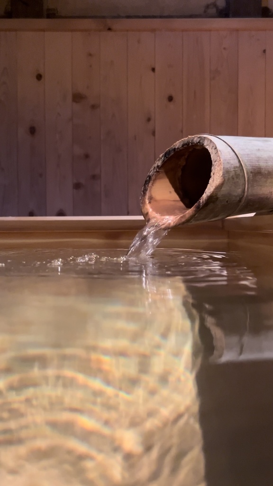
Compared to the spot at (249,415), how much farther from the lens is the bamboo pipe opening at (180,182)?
35.6 cm.
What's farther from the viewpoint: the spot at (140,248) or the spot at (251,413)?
The spot at (140,248).
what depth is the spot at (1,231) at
93.5 cm.
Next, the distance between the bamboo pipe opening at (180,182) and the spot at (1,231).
29.8 cm.
